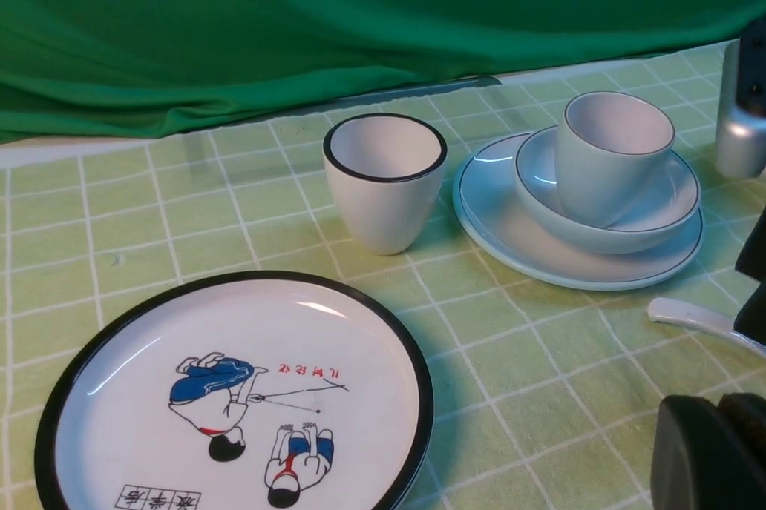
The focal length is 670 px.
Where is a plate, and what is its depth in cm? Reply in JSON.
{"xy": [499, 222], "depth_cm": 47.4}
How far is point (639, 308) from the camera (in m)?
0.439
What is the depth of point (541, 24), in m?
0.632
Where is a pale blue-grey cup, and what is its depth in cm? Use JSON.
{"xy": [609, 156], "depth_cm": 40.7}
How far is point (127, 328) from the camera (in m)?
0.367
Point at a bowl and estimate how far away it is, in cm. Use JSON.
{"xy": [646, 222], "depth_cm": 45.9}
